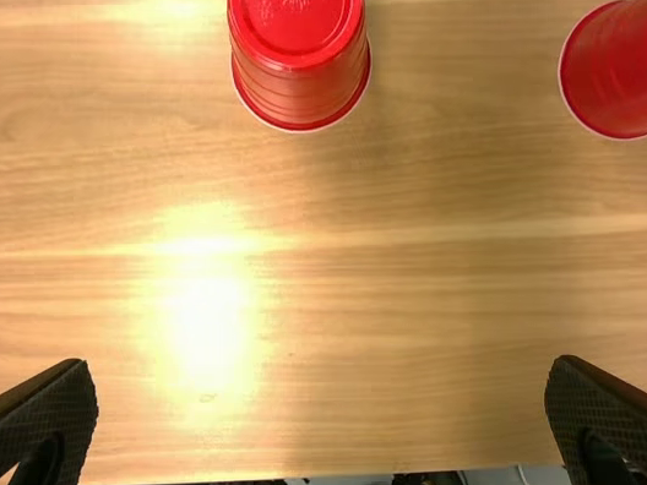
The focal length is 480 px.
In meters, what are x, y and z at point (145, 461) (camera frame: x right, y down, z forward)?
(-0.132, 0.162, 0.356)

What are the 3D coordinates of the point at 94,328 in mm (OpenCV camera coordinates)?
(-165, 62, 343)

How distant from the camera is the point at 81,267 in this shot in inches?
13.30

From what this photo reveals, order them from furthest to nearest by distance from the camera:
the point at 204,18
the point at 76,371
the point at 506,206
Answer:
the point at 506,206 > the point at 204,18 > the point at 76,371

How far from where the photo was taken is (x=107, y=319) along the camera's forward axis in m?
0.343

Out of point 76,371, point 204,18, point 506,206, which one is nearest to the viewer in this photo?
point 76,371

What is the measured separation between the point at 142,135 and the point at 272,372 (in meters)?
0.192

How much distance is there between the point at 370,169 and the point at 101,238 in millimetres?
196

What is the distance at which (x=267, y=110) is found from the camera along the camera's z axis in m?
0.299

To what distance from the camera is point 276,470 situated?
361mm

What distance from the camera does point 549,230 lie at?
0.346 m

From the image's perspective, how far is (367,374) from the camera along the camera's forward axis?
35.4 cm

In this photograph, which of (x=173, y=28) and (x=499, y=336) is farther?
(x=499, y=336)

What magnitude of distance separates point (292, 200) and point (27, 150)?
18.8cm

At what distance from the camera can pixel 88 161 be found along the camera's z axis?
32.9cm

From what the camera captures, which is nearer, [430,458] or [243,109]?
[243,109]

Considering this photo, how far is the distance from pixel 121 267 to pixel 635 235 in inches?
14.61

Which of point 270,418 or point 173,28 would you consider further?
point 270,418

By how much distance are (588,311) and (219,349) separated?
271 millimetres

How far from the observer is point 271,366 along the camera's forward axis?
13.81 inches

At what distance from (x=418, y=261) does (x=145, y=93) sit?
225 mm

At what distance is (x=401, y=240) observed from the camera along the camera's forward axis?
343 mm

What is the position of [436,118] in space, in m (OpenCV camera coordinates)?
(0.079, -0.087, 0.334)
